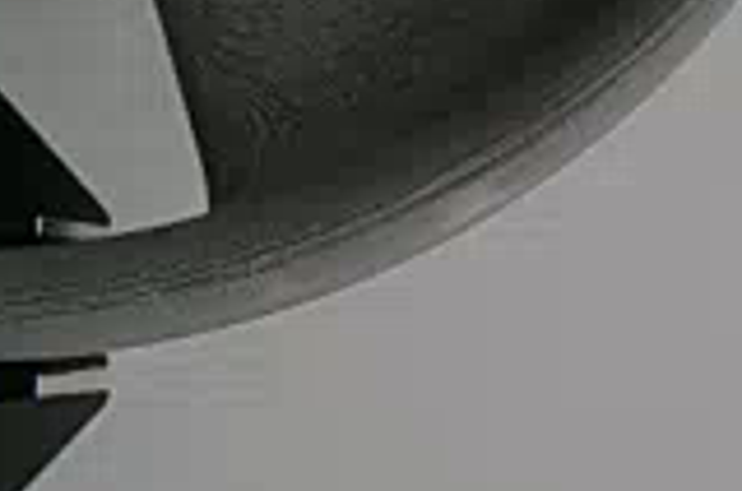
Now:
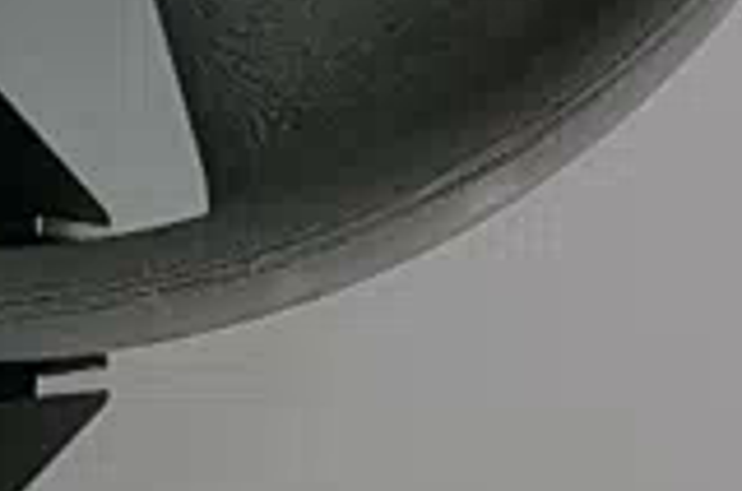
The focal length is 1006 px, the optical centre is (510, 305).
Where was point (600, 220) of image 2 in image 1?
[517, 313]
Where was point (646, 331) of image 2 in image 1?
[554, 404]
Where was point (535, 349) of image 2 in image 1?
[461, 419]
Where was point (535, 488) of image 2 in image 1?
out of view
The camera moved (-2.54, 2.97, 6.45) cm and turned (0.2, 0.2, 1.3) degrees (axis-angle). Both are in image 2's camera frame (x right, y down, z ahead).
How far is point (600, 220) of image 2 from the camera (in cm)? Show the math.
Same point in image 1: (517, 313)
Lens distortion: small
Without the rotation = (517, 313) rotated by (-0.2, -0.2, -1.3) degrees = (514, 316)
Shift in y = 316 - 220 = 96 px
Pixels from centre = 316 - 305 = 11 px
Depth = (focal length × move down - pixels from centre × move ahead) / shift = (1006 × 2.97 - 11 × 6.45) / 96 = (2987.82 - 70.95) / 96 = 2916.87 / 96 = 30.4 cm
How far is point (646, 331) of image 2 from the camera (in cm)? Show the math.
Same point in image 1: (554, 404)
Lens distortion: small
Without the rotation = (554, 404) rotated by (-0.2, -0.2, -1.3) degrees = (553, 407)
Shift in x = 553 - 646 = -93 px
Pixels from centre = 553 - 510 = 43 px
Depth = (focal length × move right - pixels from centre × move ahead) / shift = (1006 × (-2.54) - 43 × 6.45) / (-93) = (-2555.24 - 277.35) / (-93) = -2832.59 / (-93) = 30.5 cm
